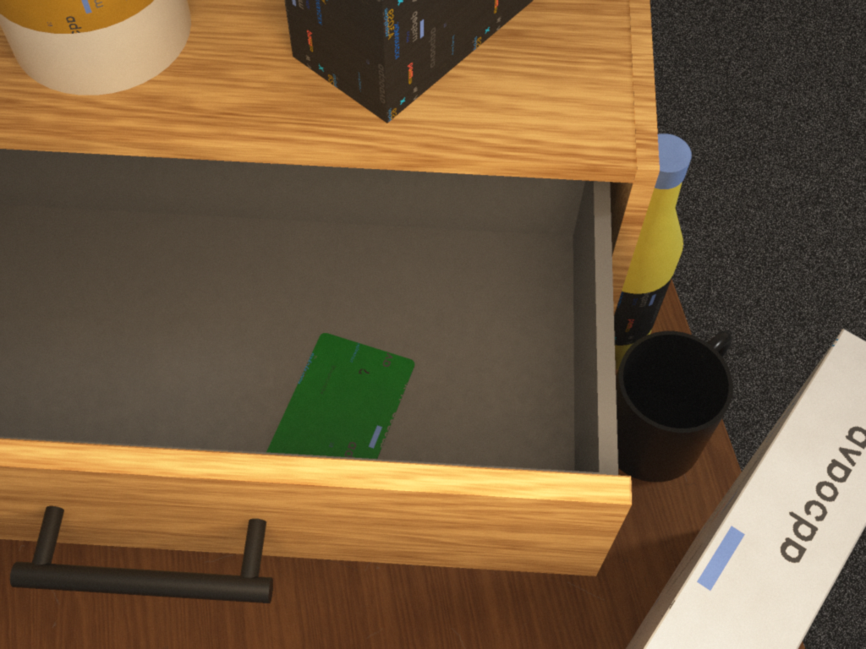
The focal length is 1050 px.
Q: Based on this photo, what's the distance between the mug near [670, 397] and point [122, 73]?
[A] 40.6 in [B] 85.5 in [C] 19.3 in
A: C
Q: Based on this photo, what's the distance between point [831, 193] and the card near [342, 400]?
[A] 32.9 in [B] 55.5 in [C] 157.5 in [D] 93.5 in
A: B
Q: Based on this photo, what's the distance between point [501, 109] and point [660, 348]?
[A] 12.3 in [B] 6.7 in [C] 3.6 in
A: A
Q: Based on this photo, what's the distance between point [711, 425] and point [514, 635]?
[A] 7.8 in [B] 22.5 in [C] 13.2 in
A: A
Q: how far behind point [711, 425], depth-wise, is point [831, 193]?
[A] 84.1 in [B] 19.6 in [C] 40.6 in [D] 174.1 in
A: C
